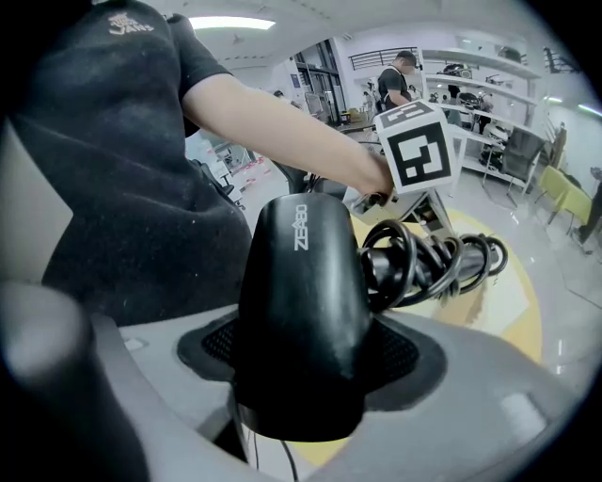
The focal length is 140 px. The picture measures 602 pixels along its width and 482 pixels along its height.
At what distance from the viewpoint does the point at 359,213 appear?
0.20 m

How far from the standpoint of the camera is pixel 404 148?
111 mm

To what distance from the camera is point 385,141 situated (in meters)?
0.12

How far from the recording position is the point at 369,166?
0.15m

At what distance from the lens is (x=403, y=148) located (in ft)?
0.37
